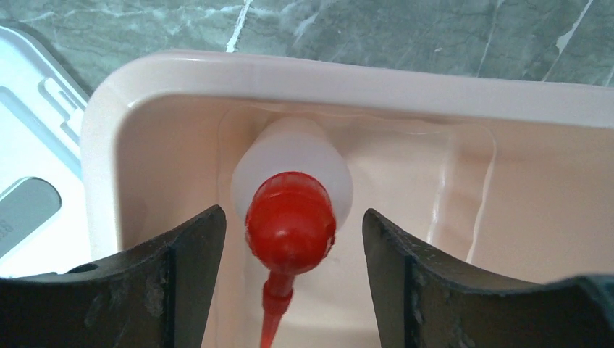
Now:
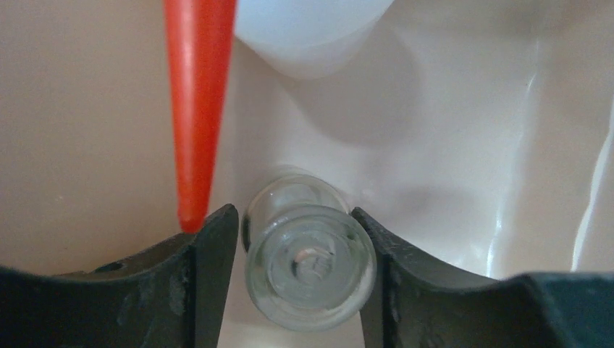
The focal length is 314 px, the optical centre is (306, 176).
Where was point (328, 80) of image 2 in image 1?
hidden
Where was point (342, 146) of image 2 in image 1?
hidden
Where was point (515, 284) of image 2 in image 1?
on the gripper
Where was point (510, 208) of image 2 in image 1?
hidden
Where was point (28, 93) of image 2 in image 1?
hidden
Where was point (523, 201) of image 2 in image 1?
hidden
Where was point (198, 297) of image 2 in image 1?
on the gripper
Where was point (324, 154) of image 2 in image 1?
hidden
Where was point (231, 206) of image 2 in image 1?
on the gripper
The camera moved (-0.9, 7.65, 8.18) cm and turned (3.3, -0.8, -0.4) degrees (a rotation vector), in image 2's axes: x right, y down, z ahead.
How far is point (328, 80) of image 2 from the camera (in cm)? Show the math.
Match in image 1: hidden, so can't triangulate
Estimated depth ≈ 16.4 cm
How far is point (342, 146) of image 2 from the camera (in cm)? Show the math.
Match in image 1: hidden, so can't triangulate
Estimated depth ≈ 17.2 cm
